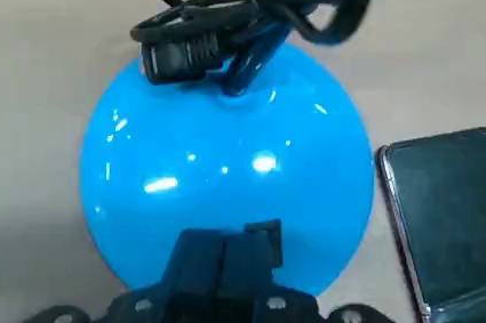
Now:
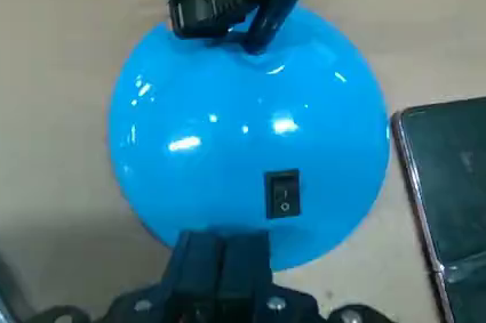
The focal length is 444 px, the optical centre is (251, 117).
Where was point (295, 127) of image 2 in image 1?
[277, 167]
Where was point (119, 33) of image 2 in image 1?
[91, 71]
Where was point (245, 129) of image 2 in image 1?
[224, 170]
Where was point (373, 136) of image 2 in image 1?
[357, 175]
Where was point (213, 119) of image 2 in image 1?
[190, 159]
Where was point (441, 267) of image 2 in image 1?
[428, 310]
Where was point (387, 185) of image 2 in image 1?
[372, 223]
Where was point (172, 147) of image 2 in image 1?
[147, 189]
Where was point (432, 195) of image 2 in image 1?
[418, 233]
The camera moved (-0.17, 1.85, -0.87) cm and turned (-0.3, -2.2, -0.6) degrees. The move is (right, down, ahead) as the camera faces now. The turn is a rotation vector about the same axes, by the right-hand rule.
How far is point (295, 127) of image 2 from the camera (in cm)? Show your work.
In image 1: (277, 167)
Lens distortion: small
Corrected for the turn = (277, 167) rotated by (0.3, 2.2, 0.6) degrees = (294, 165)
Parallax in y = 165 - 127 = 38 px
Pixels from centre = 165 - 117 = 48 px
Depth = (focal length · move down - pixels from centre · move ahead) / parallax = (444 · 1.85 - 48 · (-0.87)) / 38 = (821.4 - (-41.76)) / 38 = 863.16 / 38 = 22.7 cm
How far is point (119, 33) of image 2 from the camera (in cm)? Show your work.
In image 1: (91, 71)
Lens distortion: small
Corrected for the turn = (91, 71) rotated by (0.3, 2.2, 0.6) degrees = (110, 68)
Parallax in y = 68 - 33 = 35 px
Pixels from centre = 68 - 117 = -49 px
Depth = (focal length · move down - pixels from centre · move ahead) / parallax = (444 · 1.85 - (-49) · (-0.87)) / 35 = (821.4 - 42.63) / 35 = 778.77 / 35 = 22.3 cm
